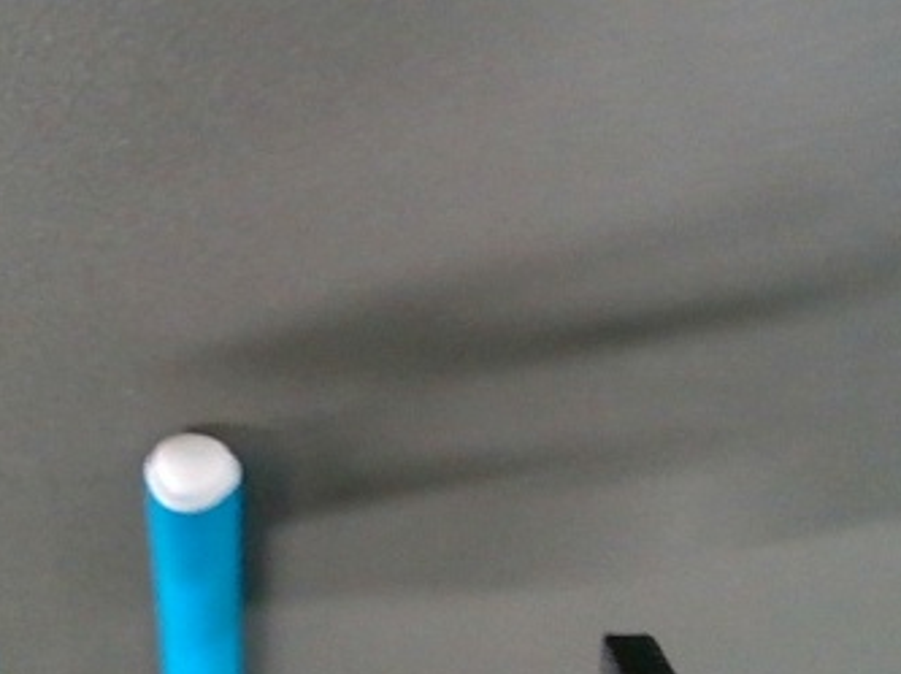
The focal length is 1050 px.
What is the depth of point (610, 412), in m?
0.167
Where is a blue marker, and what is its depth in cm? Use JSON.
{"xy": [190, 469], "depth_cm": 17.0}
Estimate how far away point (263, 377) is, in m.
0.167
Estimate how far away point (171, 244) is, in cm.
15.3
